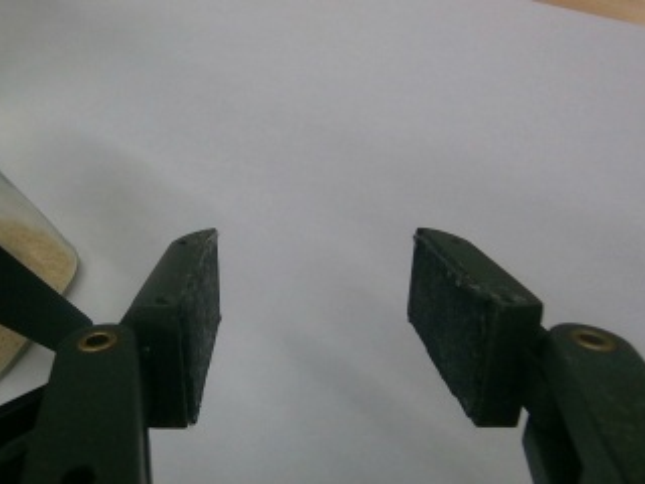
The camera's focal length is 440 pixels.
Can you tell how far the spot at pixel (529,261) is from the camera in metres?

0.178 m

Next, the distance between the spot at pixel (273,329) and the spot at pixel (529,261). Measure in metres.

0.103 m

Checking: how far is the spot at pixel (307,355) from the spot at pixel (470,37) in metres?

0.207 m

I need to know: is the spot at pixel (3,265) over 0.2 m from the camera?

no

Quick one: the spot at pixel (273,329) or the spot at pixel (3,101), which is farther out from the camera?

the spot at pixel (3,101)

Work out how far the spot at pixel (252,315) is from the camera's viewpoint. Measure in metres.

0.173 m

